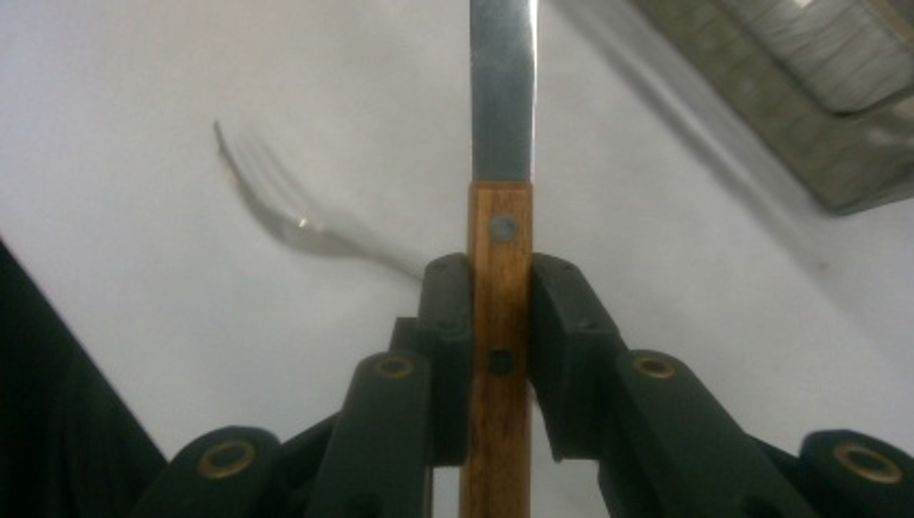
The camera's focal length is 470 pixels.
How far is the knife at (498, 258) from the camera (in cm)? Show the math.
Real size ≈ 1.1 cm
Edge pixels: (469, 258), (530, 259)
Size in the image = √((530 − 469)² + (259 − 258)²) = 61 px
Distance from the camera = focal length × real size ÷ size in the image = 470 × 1.1 ÷ 61 = 8.5 cm
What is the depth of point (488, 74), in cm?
8.8
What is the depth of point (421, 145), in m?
0.178
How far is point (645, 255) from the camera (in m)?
0.174
